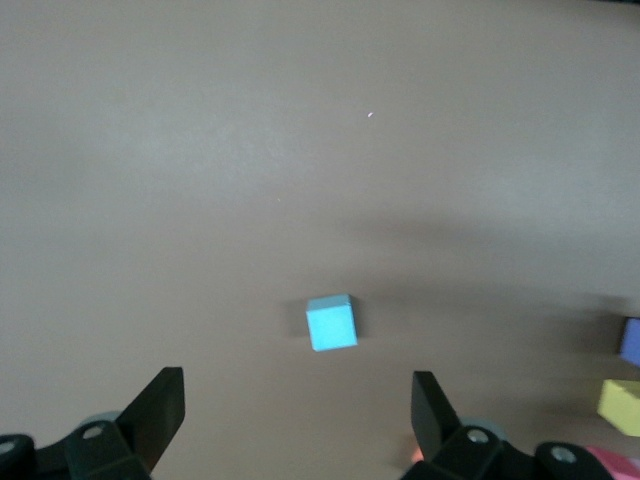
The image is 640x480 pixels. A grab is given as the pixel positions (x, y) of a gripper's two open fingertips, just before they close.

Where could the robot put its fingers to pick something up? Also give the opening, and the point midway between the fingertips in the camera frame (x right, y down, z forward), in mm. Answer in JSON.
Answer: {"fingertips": [[304, 324], [359, 316]], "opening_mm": 82, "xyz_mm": [13, 113, 578]}

